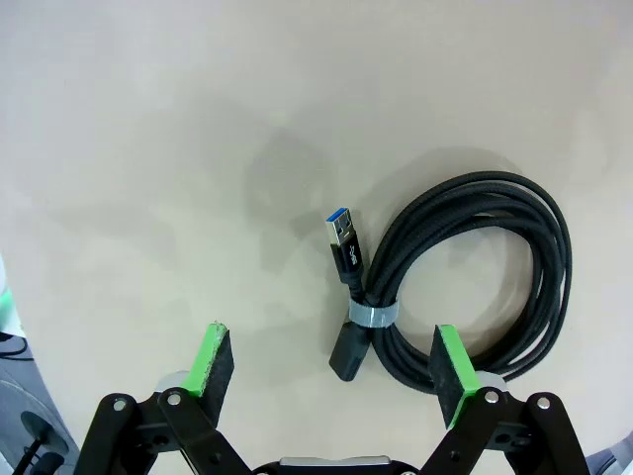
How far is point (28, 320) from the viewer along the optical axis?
195 mm

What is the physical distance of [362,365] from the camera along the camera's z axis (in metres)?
0.20

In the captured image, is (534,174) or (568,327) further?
(568,327)

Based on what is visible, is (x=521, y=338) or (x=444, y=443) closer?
(x=444, y=443)

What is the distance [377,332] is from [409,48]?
13.9 centimetres

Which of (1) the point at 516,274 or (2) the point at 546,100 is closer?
(2) the point at 546,100

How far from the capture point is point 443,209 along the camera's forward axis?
0.16 m

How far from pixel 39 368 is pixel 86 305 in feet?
0.32

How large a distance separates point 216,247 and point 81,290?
0.10 m

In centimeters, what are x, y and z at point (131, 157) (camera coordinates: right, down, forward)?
(-9.6, -4.5, 16.4)

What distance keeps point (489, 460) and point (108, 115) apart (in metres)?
0.36

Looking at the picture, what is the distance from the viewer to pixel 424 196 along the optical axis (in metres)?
0.16

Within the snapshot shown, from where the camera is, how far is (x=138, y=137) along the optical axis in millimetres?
160

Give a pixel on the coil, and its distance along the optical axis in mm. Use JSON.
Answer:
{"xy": [495, 259], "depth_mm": 183}

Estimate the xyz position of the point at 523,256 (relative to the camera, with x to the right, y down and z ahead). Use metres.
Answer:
(0.116, 0.007, 0.182)

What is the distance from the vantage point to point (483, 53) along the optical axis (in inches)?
5.85

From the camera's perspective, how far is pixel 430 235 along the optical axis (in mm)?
156

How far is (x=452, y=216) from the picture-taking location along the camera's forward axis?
15.4cm
